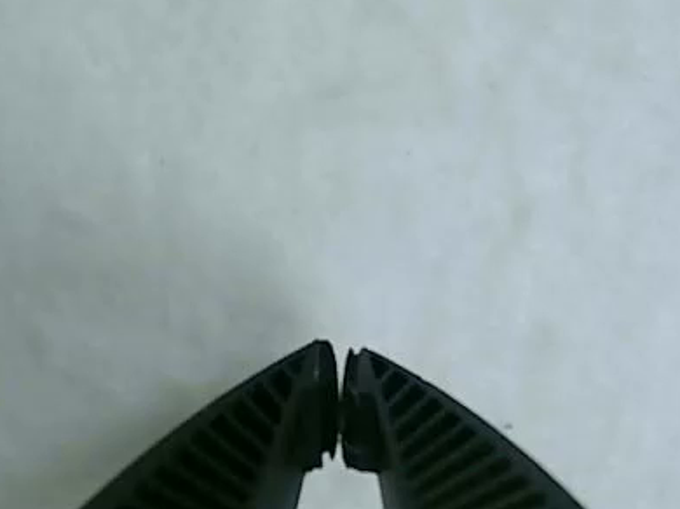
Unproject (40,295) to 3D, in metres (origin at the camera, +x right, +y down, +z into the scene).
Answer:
(-0.053, 0.007, 0.144)

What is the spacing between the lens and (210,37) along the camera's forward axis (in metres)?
0.148

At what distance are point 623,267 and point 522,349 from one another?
2.9cm

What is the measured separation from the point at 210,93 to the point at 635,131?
3.49 inches

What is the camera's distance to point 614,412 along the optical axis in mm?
168

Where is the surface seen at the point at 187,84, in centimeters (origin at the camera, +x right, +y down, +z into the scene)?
(-2.8, -3.1, 14.8)

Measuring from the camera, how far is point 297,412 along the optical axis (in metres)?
0.116

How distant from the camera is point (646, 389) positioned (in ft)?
0.555

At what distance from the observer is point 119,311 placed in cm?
14.7

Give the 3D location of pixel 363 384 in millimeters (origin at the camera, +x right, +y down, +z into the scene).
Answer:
(4, 20, 120)

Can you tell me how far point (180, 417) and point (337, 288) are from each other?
38 millimetres

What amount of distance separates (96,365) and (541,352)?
8.9 cm

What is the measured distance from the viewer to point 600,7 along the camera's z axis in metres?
0.162

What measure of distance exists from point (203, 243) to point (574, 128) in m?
0.079

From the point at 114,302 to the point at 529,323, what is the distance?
0.083 m

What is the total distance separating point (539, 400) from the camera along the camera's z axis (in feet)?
0.539

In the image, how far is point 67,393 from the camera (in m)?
0.146

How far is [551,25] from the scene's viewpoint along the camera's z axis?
16.0 centimetres
